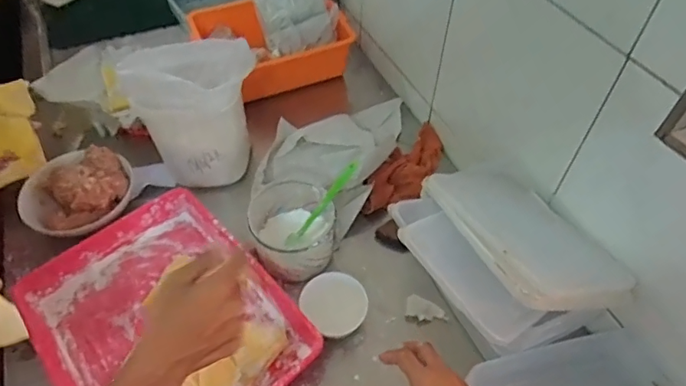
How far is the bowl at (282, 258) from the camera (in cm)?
73.8
